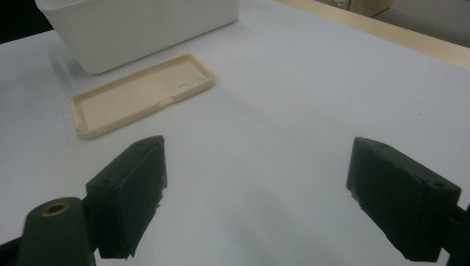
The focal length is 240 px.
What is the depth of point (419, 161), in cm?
20.8
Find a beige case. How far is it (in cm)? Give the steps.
Pixel: (138, 96)
Edge pixels: (74, 121), (208, 67)
Apparent span = √((208 − 74)² + (121 − 67)²) = 144 px
True span ≈ 16.6 cm
Distance from the camera = focal length × true span ÷ apparent span = 240 × 16.6 ÷ 144 = 27.7 cm
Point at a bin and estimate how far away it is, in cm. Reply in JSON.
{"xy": [138, 27], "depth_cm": 32.3}
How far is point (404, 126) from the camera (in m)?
0.234
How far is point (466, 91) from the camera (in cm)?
25.9
